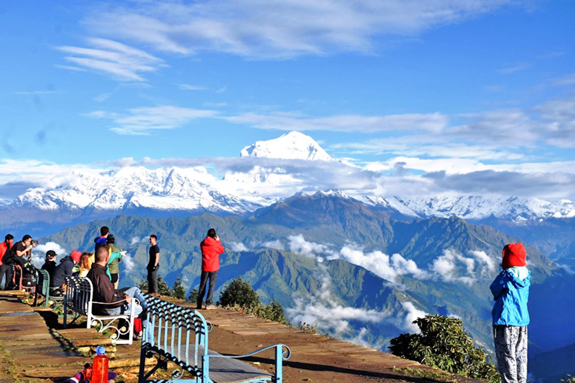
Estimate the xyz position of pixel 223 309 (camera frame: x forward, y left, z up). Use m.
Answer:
(16.75, 1.88, -3.45)

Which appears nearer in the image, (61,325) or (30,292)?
(61,325)

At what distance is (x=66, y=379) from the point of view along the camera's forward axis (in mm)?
7023

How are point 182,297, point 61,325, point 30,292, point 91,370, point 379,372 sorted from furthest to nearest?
point 182,297 > point 30,292 > point 61,325 > point 379,372 > point 91,370

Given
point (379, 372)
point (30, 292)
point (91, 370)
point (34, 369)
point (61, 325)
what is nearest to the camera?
point (91, 370)

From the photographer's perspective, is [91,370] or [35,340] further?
[35,340]

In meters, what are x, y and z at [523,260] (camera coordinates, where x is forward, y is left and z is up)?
(8.30, -3.40, -1.00)

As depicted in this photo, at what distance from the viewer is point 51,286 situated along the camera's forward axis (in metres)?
14.7

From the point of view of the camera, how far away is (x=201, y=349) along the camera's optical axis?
6582mm

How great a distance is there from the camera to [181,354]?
258 inches

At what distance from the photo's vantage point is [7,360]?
26.3ft

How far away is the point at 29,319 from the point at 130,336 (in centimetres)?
378

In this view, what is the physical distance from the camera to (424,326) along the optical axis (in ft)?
41.4

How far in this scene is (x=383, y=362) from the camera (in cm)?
1013

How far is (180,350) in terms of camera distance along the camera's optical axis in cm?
643

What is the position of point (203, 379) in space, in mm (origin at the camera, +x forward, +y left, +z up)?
(5676, 825, -1859)

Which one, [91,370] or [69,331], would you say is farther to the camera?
[69,331]

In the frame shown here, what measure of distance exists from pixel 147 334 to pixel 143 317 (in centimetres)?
140

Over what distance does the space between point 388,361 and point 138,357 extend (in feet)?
14.3

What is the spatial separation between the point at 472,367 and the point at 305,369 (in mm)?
5210

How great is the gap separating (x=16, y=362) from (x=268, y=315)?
3248 centimetres

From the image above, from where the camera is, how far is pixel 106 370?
20.6ft

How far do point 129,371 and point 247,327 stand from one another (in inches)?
233
